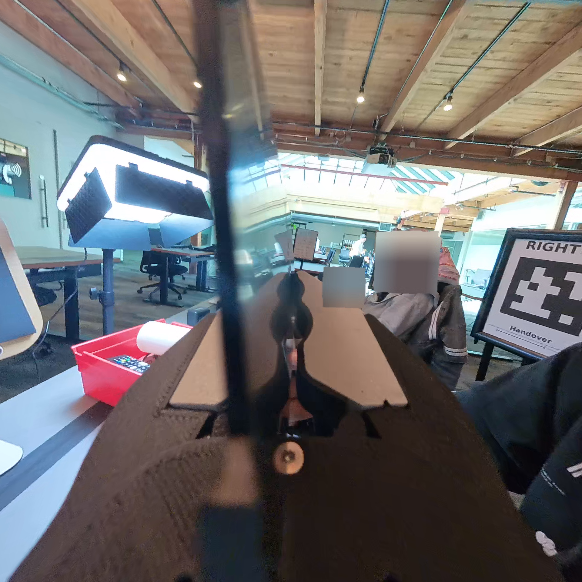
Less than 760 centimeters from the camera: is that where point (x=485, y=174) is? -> yep
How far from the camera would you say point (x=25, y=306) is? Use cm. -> about 36.9 centimeters
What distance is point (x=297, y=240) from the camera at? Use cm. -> about 265.7 centimeters
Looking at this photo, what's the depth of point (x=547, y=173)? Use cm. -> about 431.1 centimeters
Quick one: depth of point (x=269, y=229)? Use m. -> about 0.092 meters
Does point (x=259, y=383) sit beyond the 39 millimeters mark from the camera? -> yep
